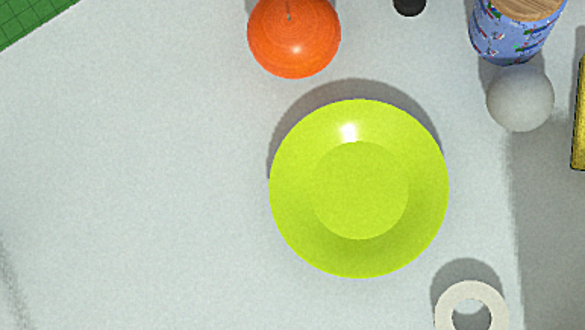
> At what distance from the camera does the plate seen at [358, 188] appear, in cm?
about 84.4 centimeters
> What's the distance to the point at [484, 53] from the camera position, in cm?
about 83.4 centimeters
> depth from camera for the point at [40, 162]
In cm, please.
about 87.9 centimeters
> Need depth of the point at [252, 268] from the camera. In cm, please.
about 84.7 centimeters
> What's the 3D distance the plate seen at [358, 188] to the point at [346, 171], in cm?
about 1.8 centimeters
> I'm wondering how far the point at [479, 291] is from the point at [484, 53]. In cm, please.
about 20.0 centimeters
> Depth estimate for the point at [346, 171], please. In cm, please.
about 84.8 centimeters
